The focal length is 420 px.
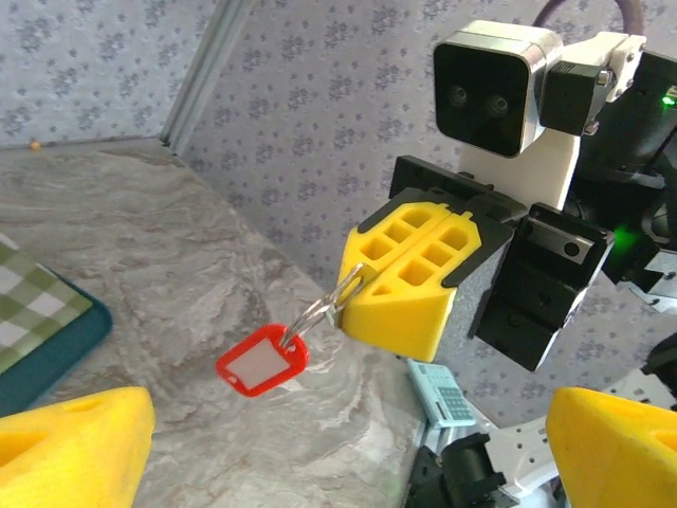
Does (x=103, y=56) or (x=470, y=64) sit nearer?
(x=470, y=64)

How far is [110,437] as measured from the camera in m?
0.078

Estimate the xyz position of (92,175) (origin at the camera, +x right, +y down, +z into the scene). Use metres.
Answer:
(-0.393, -0.124, 0.644)

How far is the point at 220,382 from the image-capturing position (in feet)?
1.697

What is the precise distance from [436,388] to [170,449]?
1.513 feet

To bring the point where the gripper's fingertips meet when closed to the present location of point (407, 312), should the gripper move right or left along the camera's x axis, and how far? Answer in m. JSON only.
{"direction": "right", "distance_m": 0.021}

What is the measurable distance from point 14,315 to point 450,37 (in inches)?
18.98

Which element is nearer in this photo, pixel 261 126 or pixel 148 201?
pixel 148 201

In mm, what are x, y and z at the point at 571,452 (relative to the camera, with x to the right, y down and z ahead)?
(47, 40, 84)

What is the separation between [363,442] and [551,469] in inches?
9.66

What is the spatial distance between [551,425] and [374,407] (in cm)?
59.1

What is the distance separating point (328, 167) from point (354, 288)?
0.673 meters

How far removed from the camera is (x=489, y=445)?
19.17 inches

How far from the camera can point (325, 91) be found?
752 mm

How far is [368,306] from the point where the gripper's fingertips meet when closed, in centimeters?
5.4

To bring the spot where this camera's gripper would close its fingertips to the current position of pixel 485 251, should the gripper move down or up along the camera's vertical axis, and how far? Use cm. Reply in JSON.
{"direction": "up", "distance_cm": 3.6}

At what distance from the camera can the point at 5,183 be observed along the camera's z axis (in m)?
0.538

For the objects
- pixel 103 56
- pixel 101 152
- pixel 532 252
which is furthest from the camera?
pixel 101 152

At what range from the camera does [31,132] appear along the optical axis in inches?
24.29

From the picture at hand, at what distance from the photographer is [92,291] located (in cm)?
50.2

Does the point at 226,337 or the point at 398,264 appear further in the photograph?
the point at 226,337

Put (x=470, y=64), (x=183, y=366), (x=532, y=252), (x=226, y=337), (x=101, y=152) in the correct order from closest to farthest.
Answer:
(x=470, y=64)
(x=532, y=252)
(x=183, y=366)
(x=226, y=337)
(x=101, y=152)

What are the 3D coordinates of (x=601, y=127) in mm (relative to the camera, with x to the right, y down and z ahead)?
(128, -63, 205)

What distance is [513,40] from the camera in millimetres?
145

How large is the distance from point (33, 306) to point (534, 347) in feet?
1.590

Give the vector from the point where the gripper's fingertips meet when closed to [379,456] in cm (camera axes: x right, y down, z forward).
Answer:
(4.9, 24.9, 48.9)

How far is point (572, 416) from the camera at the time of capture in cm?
8.3
